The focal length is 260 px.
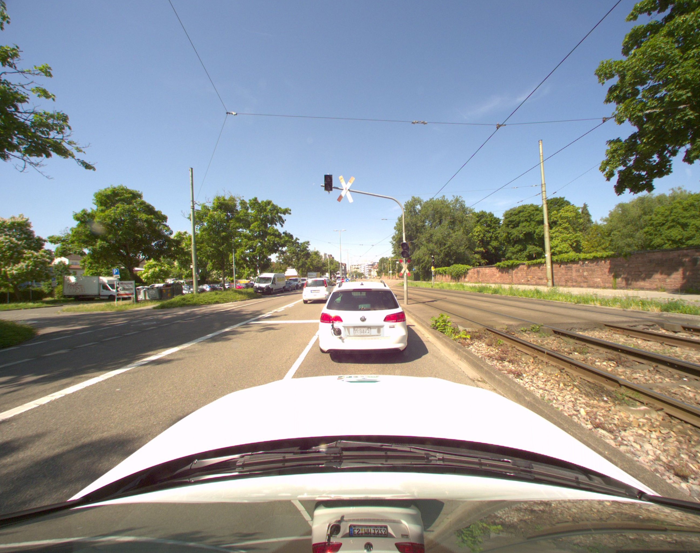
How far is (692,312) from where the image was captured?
6.88 meters

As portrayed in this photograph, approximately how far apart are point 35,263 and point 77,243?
571 inches

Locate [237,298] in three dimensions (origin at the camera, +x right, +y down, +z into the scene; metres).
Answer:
(-9.60, 1.80, 22.58)

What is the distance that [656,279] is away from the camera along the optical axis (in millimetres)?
12556

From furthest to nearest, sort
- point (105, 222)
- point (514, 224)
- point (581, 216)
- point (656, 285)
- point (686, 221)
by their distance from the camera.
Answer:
point (514, 224)
point (581, 216)
point (686, 221)
point (105, 222)
point (656, 285)

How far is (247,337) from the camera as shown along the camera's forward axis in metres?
6.95

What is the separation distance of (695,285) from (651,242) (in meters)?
61.5

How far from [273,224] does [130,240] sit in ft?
50.6

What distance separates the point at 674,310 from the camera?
726 centimetres

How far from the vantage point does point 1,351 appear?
7.29 meters

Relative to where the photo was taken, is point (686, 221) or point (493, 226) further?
point (493, 226)

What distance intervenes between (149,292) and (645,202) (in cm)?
9233

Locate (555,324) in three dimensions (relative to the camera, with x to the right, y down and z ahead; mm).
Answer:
(5509, 1276, 6930)

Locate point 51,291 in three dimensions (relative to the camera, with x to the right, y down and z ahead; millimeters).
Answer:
(-43009, 2090, 38739)

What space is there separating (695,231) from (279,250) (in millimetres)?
68863

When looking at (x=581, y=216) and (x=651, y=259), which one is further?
(x=581, y=216)

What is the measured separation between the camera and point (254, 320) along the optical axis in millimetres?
9854

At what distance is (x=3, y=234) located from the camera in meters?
28.0

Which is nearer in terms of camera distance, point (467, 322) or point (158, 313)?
point (467, 322)

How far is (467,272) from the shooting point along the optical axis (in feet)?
115

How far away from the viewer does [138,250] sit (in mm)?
25542

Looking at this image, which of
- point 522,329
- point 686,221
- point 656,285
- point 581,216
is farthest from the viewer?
point 581,216

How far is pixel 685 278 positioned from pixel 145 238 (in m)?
35.6
